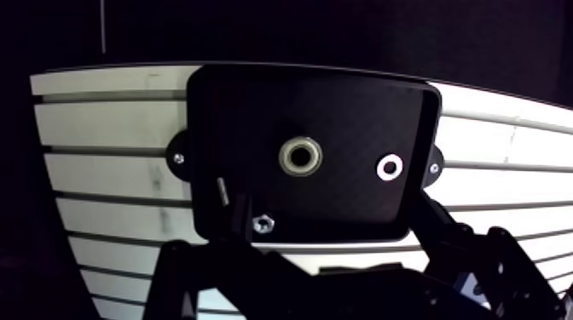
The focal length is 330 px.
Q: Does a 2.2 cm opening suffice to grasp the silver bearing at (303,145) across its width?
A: nope
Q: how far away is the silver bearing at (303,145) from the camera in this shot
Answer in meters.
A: 0.252 m
